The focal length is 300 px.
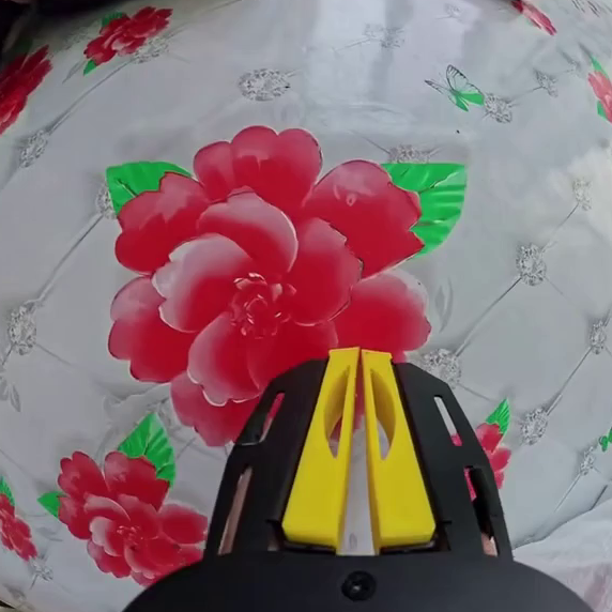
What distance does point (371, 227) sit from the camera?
7.81 inches

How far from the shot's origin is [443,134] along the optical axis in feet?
0.685

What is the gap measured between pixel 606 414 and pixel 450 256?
0.281 m

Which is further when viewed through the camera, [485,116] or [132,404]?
[485,116]

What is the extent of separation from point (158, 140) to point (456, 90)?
0.246m

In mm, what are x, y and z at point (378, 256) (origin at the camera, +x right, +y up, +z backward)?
(47, 34, -197)

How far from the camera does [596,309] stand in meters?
0.215

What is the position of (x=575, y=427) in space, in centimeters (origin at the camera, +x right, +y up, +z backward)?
(27.2, -11.7, -20.8)

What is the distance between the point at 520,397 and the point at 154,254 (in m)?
0.300

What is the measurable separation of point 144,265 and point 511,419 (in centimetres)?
30.4

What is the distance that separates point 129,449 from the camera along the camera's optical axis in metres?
0.181

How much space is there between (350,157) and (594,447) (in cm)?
39.4

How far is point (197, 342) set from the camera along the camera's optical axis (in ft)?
0.616

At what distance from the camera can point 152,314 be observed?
7.35 inches

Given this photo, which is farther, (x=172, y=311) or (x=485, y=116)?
(x=485, y=116)

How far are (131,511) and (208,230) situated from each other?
21.5cm

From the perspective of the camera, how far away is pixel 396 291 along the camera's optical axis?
0.197 m

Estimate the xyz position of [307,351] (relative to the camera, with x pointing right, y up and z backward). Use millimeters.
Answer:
(1, -28, -191)

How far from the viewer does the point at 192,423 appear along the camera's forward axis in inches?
7.27

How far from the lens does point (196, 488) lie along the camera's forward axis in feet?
0.600
